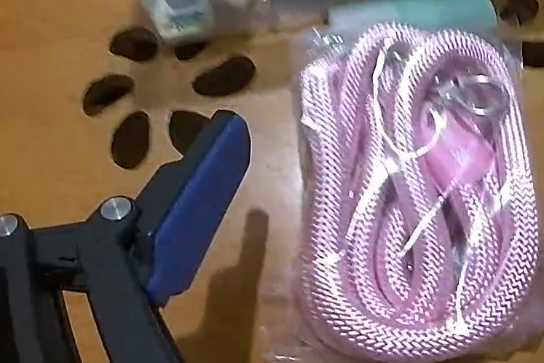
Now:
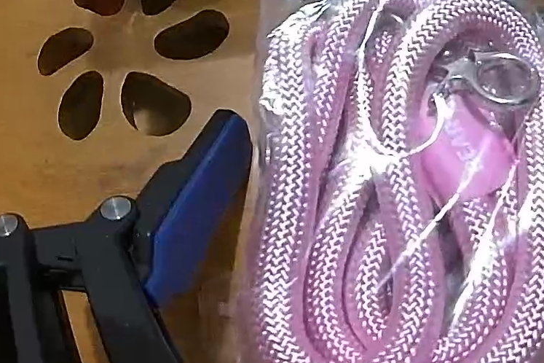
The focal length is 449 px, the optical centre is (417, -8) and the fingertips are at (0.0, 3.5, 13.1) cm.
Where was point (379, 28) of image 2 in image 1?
[385, 64]
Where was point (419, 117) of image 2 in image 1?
[420, 128]
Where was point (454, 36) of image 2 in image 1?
[442, 66]
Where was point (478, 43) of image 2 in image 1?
[460, 70]
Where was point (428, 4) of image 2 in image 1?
[420, 42]
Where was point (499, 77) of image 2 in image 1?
[478, 94]
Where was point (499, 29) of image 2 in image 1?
[475, 59]
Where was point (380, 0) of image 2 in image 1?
[384, 43]
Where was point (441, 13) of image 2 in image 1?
[431, 49]
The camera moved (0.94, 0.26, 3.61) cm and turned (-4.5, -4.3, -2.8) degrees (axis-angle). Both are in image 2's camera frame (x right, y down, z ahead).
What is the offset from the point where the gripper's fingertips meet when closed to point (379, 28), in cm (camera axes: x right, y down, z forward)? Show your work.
Same point in image 1: (385, 64)
Lens distortion: small
Corrected for the turn = (385, 64) rotated by (4.5, 4.3, 2.8) degrees = (416, 27)
Disparity in x = 416 - 379 = 37 px
Pixels from centre = 416 - 417 = -1 px
Depth = (focal length * move right - pixels from centre * move ahead) / disparity = (449 * 0.94 - (-1) * 3.61) / 37 = (422.06 - (-3.61)) / 37 = 425.67 / 37 = 11.5 cm
Right of the camera = (x - centre x) * depth / focal length = (379 - 417) * 11.5 / 449 = -1.0 cm
Down from the camera = (y - centre y) * depth / focal length = (28 - (-8)) * 11.5 / 449 = 0.9 cm
From the fingertips = (right, down, depth) - fingertips = (-1.0, 0.9, 11.5) - (0.0, 3.5, 13.1) = (-1.0, -2.6, -1.6) cm
If I closed now, would that point be between the fingertips? no
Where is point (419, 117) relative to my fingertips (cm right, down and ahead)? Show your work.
Same point in image 1: (420, 128)
Lens distortion: small
Corrected for the turn = (420, 128) rotated by (4.5, 4.3, 2.8) degrees = (448, 91)
Disparity in x = 448 - 419 = 29 px
Pixels from centre = 448 - 417 = 31 px
Depth = (focal length * move right - pixels from centre * move ahead) / disparity = (449 * 0.94 - 31 * 3.61) / 29 = (422.06 - 111.91) / 29 = 310.15 / 29 = 10.7 cm
Right of the camera = (x - centre x) * depth / focal length = (419 - 417) * 10.7 / 449 = 0.0 cm
Down from the camera = (y - centre y) * depth / focal length = (117 - (-8)) * 10.7 / 449 = 3.0 cm
From the fingertips = (right, down, depth) - fingertips = (0.0, 3.0, 10.7) - (0.0, 3.5, 13.1) = (0.0, -0.5, -2.4) cm
If I closed now, would that point be between the fingertips? maybe
